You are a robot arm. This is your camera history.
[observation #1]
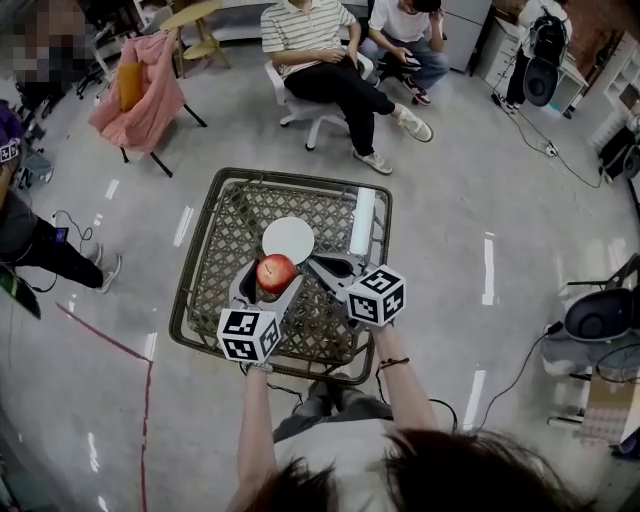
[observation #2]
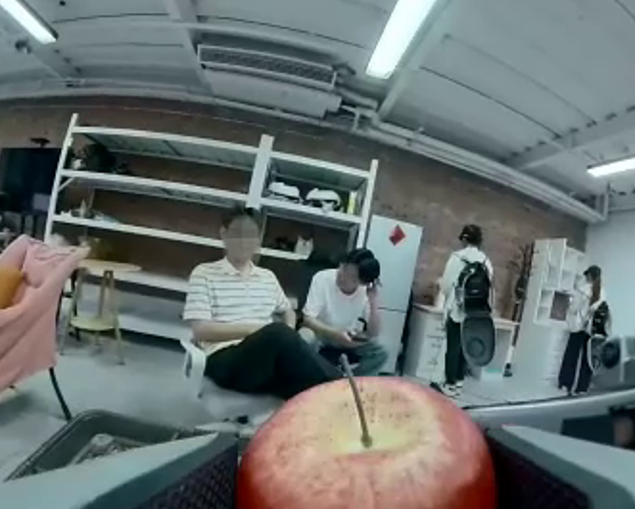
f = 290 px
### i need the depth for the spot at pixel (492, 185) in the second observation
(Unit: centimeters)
about 354 cm

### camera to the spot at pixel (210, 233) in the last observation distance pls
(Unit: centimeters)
about 318 cm

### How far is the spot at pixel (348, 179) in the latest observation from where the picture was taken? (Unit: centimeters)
about 287 cm

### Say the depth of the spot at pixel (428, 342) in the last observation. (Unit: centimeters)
about 280 cm

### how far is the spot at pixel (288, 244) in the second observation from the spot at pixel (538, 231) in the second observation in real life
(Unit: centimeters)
about 364 cm

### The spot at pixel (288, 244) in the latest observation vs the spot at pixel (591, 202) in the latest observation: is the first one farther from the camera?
no

